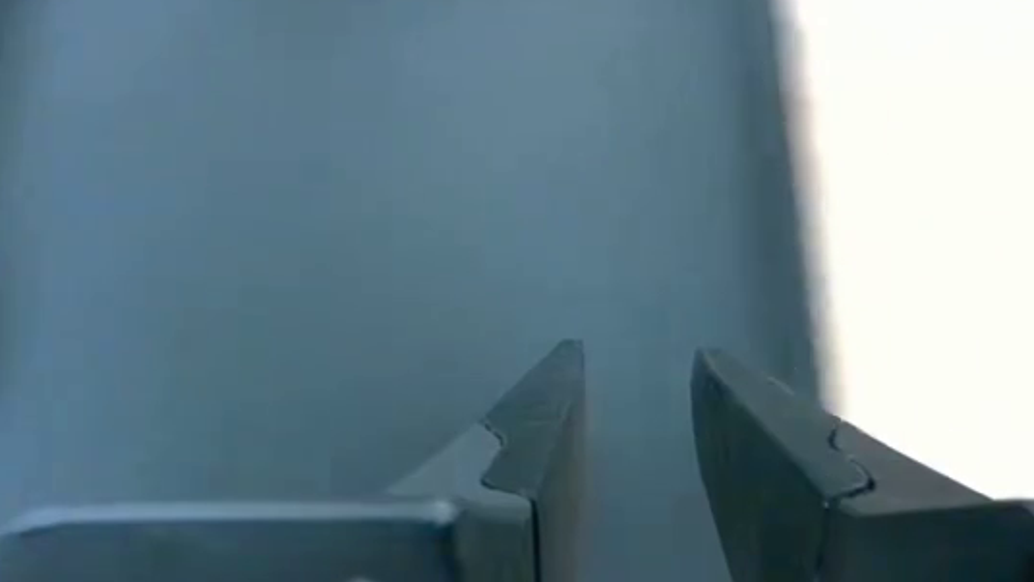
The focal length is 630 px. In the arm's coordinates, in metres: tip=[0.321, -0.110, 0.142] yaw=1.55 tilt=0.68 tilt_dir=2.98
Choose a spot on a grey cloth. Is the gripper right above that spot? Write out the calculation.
Grey cloth: at (373, 145)
Spot straight below the gripper: (567, 424)
Error right in the image ~ -0.090 m
Error up in the image ~ 0.122 m
Image right, in the arm's axes = (cos(yaw), sin(yaw)) = (cos(1.55), sin(1.55)) = (0.021, 1.000)
Image up, in the arm's axes = (-sin(yaw), cos(yaw)) = (-1.000, 0.021)
Move = error right * image right + error up * image up = -0.090 * (0.021, 1.000) + 0.122 * (-1.000, 0.021) = (-0.124, -0.087) m
New position = tip + move = (0.321, -0.110) + (-0.124, -0.087) = (0.197, -0.197) m
Length of the move = sqrt((-0.124)**2 + (-0.087)**2) = 0.151 m
Lined up (within 0.02 m)? 0.151 >= 0.02, so no
